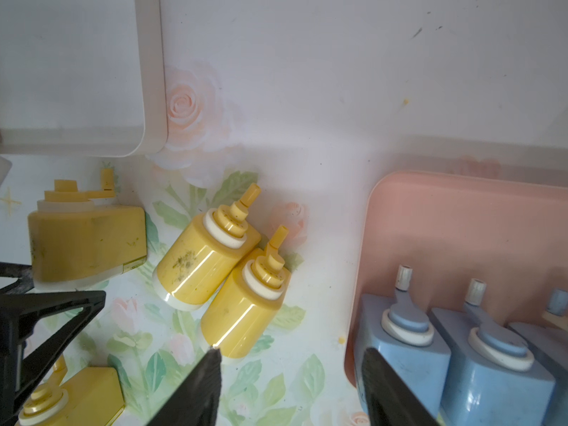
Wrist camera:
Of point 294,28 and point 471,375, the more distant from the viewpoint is point 294,28.
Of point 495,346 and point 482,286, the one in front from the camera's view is point 495,346.
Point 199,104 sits 24.0cm from the camera.
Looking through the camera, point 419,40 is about 20.3cm away.
